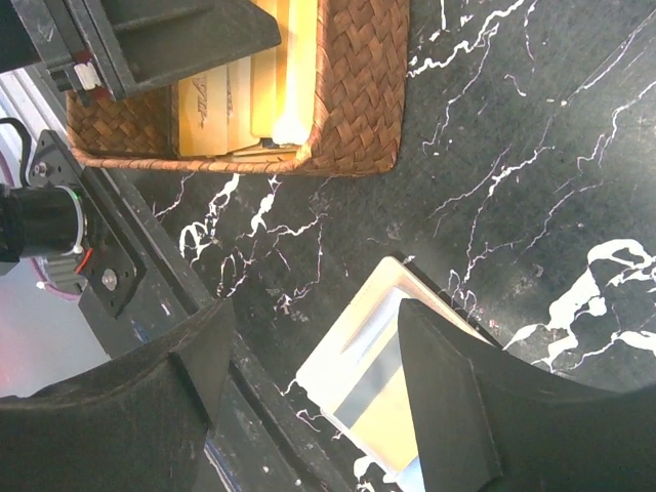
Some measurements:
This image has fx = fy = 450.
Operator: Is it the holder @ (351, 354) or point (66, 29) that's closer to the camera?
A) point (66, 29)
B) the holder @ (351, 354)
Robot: A) point (66, 29)
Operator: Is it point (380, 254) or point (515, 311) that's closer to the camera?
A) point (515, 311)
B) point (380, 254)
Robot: A) point (515, 311)
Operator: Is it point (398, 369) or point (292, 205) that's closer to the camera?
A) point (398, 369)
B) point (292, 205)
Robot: A) point (398, 369)
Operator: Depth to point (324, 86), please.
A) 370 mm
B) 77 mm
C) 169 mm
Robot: C) 169 mm
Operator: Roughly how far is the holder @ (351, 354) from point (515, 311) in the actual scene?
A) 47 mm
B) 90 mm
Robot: B) 90 mm
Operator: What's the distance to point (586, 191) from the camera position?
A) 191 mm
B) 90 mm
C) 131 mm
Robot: A) 191 mm
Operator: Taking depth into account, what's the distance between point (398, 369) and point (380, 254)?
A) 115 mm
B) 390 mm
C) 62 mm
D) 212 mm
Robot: C) 62 mm
